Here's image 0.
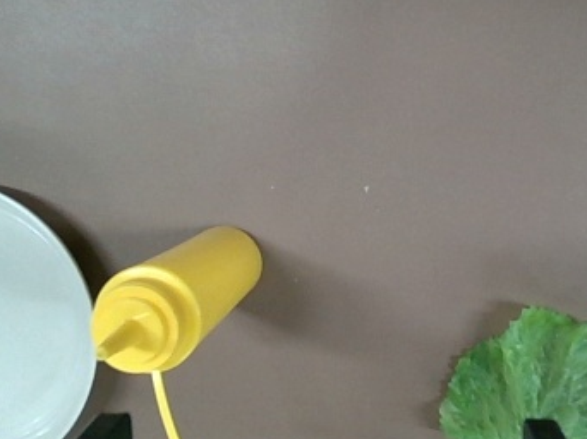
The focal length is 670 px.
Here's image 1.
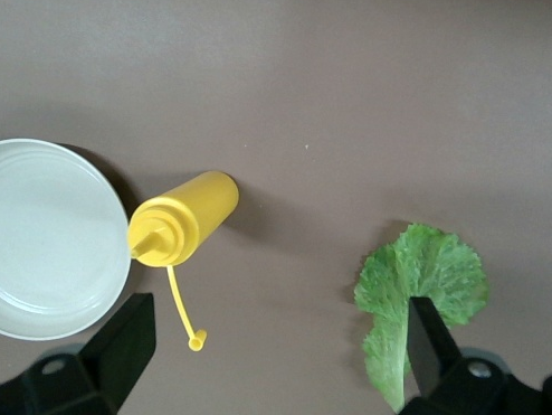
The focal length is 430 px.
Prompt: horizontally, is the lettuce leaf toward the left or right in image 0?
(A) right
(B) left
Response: (A)

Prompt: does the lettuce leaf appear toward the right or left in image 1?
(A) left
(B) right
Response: (B)

